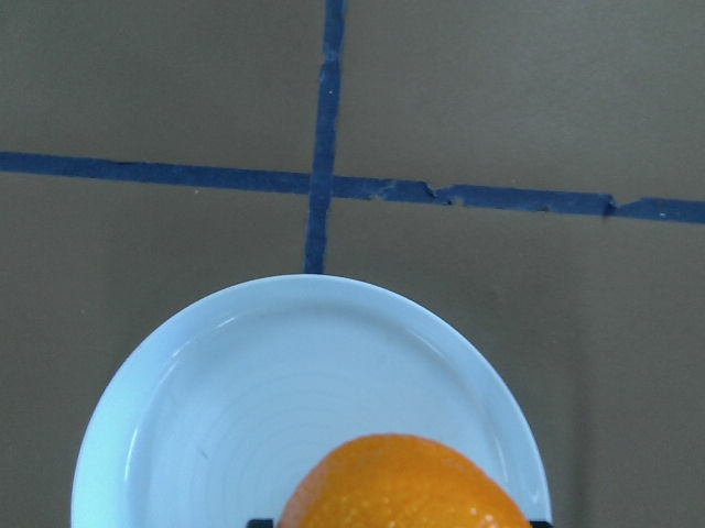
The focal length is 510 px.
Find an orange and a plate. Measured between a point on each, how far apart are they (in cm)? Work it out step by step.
Orange: pixel (382, 481), depth ≈ 14.2 cm
Plate: pixel (278, 369), depth ≈ 21.9 cm
Difference across the image ≈ 4.3 cm
Depth difference = 21.9 - 14.2 = 7.7 cm
Distance = √(difference across the image² + depth difference²) = √(4.3² + 7.7²) = 8.8 cm
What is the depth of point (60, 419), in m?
0.230
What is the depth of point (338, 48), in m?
0.235
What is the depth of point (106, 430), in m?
0.211
